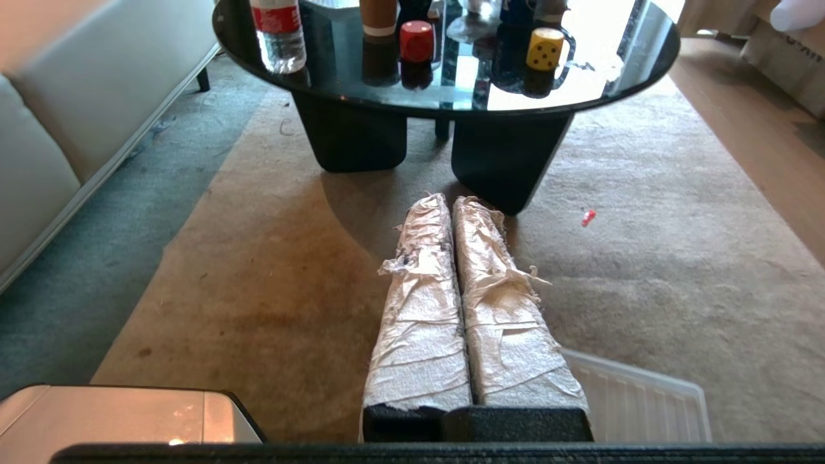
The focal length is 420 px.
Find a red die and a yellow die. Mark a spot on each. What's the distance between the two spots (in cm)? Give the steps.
Red die: pixel (416, 29), depth: about 64.3 cm
Yellow die: pixel (545, 37), depth: about 63.2 cm
Difference across the image: about 19.9 cm
Depth difference = 64.3 - 63.2 = 1.1 cm
Total distance = sqrt(difference across the image^2 + depth difference^2) = sqrt(19.9^2 + 1.1^2) = 19.9 cm
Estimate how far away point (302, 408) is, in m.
0.715
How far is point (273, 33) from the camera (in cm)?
59.0
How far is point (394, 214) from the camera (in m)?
1.047
